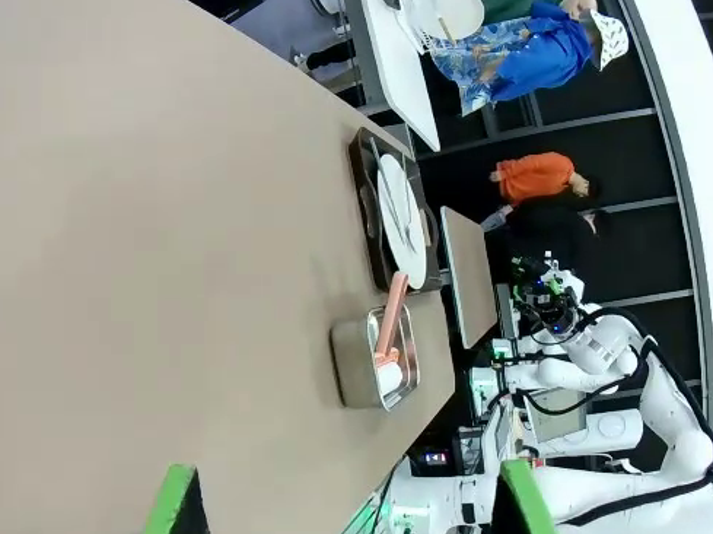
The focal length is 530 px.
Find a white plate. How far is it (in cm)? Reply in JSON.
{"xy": [404, 256], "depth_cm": 94.9}
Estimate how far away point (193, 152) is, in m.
0.438
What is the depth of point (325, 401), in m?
0.607
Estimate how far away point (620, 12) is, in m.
3.180
